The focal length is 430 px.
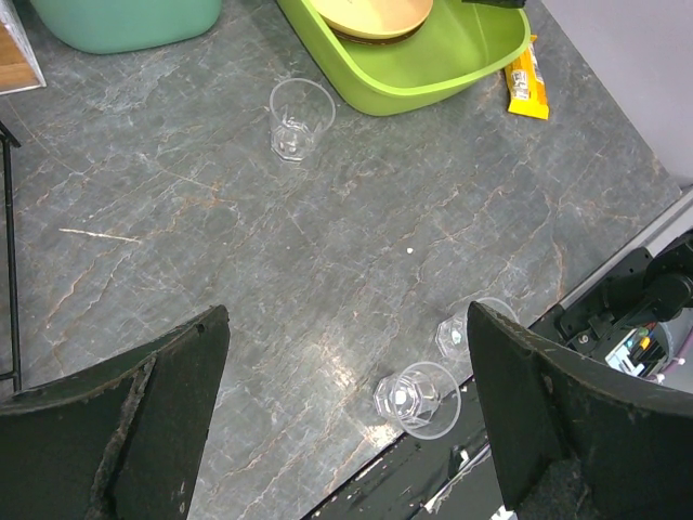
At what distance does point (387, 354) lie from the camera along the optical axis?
436 millimetres

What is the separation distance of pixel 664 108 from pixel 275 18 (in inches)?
23.55

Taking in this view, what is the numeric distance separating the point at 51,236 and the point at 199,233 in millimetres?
126

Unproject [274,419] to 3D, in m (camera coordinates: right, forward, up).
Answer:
(-0.072, 0.387, -0.145)

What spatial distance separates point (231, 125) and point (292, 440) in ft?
1.077

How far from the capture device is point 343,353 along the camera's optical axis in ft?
1.389

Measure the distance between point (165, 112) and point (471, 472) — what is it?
48.5cm

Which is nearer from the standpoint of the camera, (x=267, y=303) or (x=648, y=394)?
(x=648, y=394)

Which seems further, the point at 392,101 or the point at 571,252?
the point at 571,252

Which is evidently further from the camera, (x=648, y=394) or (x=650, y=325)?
(x=650, y=325)

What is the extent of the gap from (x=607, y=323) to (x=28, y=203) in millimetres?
631

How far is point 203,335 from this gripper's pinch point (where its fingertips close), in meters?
0.049

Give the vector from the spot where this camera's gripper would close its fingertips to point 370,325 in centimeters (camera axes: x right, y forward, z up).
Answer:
(2.1, 29.1, -4.7)

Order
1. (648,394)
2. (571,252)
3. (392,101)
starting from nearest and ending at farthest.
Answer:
1. (648,394)
2. (392,101)
3. (571,252)

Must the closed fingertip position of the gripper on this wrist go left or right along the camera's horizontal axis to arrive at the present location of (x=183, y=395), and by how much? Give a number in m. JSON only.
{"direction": "left", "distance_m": 0.041}

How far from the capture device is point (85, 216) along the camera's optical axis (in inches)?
15.31

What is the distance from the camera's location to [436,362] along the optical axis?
45.0 centimetres

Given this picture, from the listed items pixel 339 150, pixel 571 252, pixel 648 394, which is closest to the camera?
pixel 648 394

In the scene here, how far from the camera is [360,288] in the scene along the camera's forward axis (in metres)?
0.448

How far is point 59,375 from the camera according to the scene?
0.348 meters

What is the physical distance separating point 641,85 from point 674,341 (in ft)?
1.305

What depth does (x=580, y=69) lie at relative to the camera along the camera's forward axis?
2.170 feet

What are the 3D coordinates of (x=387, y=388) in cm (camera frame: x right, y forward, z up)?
(3.4, 42.1, -12.6)

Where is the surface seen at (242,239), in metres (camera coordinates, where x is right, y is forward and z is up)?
(-0.112, 0.426, 0.021)

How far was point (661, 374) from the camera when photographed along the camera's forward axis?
20.74 inches

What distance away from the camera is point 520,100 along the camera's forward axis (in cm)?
57.8

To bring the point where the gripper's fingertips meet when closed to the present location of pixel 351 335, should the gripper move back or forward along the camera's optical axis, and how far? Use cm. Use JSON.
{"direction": "forward", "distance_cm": 28.2}
